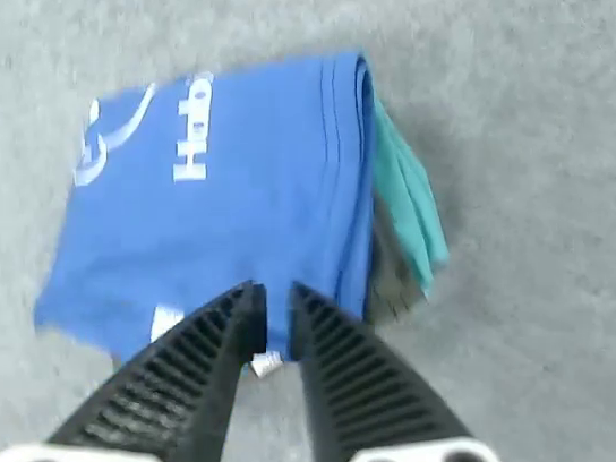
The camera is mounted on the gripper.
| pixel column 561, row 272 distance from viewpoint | 12.3 in. |
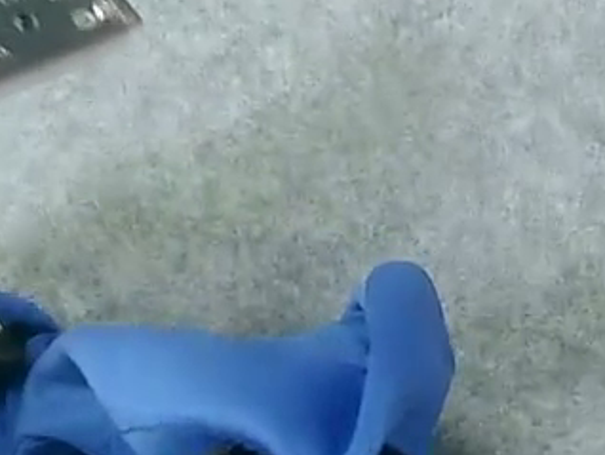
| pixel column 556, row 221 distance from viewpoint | 9.9 in. |
